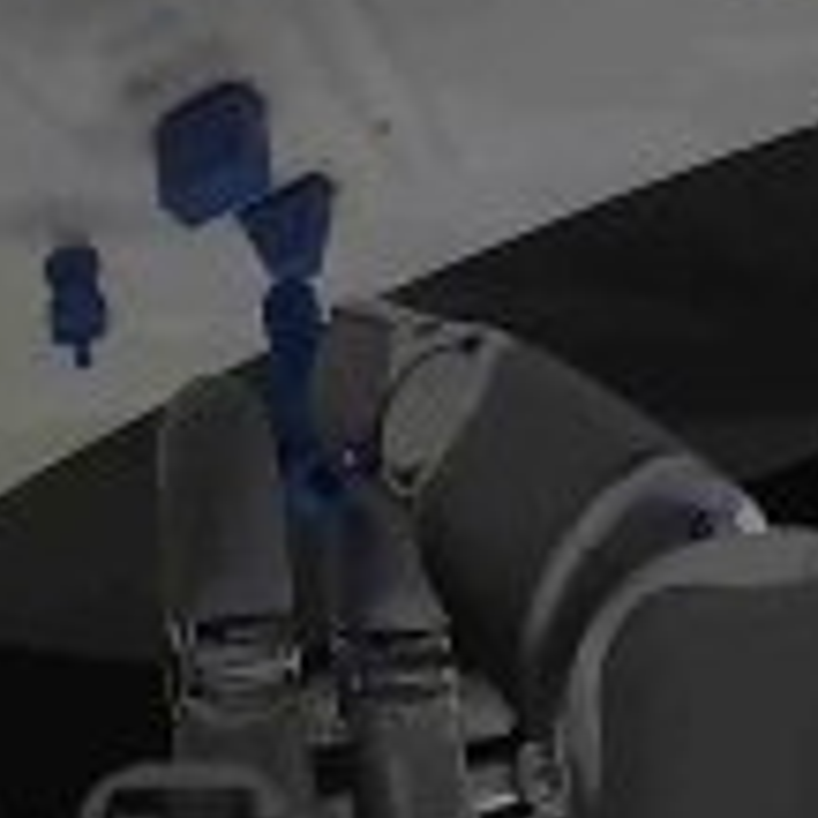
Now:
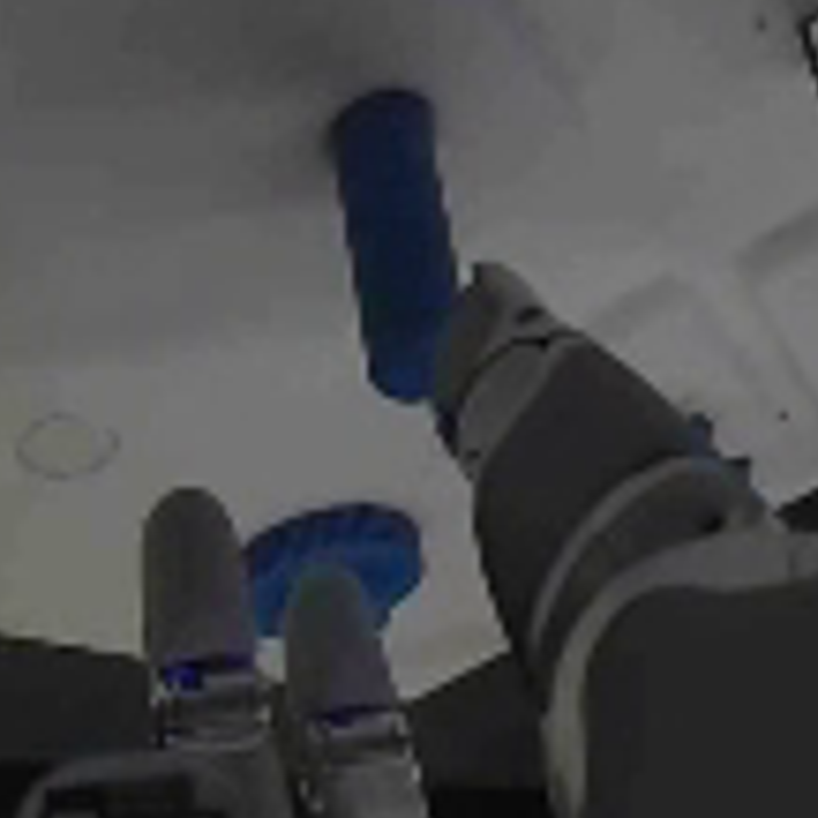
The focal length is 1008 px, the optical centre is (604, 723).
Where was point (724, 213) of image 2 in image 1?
out of view
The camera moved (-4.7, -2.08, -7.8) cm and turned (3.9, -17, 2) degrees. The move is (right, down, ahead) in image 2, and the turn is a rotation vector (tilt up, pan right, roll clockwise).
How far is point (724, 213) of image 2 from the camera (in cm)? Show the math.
Match in image 1: out of view, so can't triangulate
Depth by eye ≈ 21.7 cm
